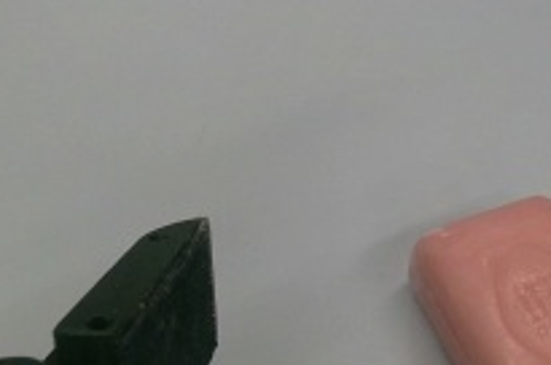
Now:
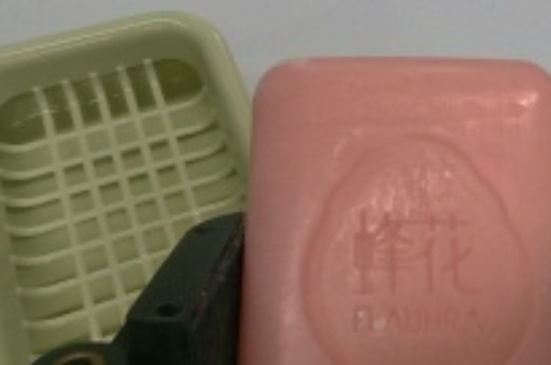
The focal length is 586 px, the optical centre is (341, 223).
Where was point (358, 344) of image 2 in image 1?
moved
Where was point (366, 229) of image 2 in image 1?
moved
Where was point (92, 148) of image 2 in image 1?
out of view
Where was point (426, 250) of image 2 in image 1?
moved
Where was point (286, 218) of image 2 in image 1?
moved
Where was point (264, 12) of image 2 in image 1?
out of view
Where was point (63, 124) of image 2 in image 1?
out of view
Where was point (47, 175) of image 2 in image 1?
out of view
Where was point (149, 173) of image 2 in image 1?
out of view
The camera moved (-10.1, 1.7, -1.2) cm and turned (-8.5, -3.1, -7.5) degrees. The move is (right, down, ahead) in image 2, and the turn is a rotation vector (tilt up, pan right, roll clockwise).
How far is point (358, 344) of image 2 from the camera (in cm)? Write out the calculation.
In image 1: it moved, so can't triangulate
Estimated depth ≈ 7.9 cm
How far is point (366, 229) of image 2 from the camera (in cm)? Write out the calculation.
In image 1: it moved, so can't triangulate
Estimated depth ≈ 8.2 cm
